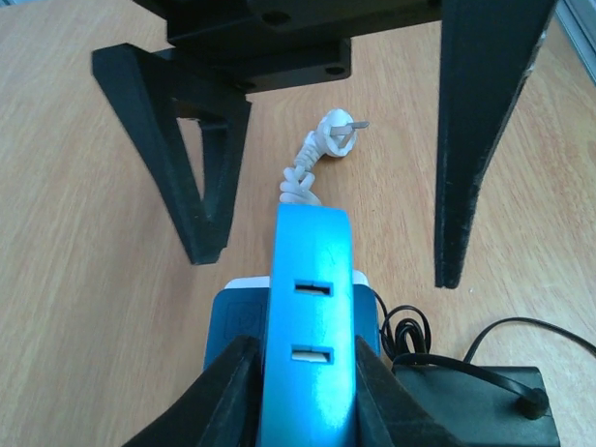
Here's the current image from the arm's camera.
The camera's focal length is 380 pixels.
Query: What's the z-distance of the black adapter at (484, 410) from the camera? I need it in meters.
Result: approx. 0.123 m
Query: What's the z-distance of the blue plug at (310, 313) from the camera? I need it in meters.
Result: approx. 0.072 m
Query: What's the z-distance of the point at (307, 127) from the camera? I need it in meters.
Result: approx. 0.300 m
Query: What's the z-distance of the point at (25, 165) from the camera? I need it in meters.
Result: approx. 0.339 m
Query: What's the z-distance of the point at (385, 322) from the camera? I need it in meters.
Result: approx. 0.206 m
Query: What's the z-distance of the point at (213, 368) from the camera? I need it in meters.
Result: approx. 0.075 m
